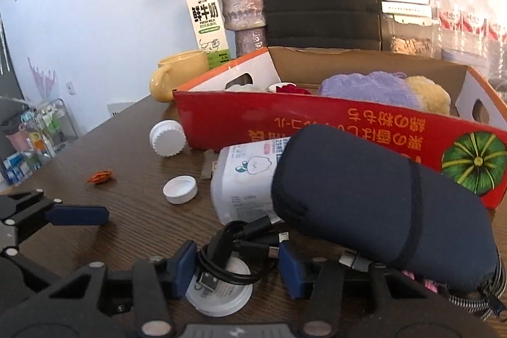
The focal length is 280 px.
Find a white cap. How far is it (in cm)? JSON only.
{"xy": [168, 139], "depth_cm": 29.1}
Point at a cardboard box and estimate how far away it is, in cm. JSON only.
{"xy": [213, 127], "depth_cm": 27.1}
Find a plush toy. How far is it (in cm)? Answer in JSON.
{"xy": [434, 99], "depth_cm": 21.0}
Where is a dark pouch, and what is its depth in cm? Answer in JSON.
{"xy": [342, 189], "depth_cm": 11.5}
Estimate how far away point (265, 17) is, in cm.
56.0
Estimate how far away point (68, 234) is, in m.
0.228
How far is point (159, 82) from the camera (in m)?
0.432
